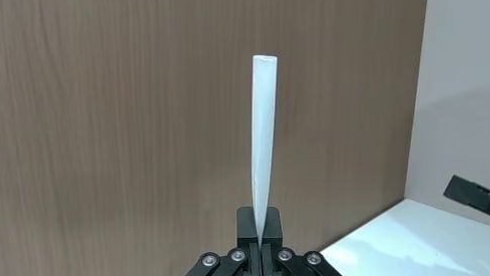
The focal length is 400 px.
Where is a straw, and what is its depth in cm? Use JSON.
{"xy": [263, 150], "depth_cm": 15.6}
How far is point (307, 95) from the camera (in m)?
0.529
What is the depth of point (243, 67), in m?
0.442
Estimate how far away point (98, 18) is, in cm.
32.1
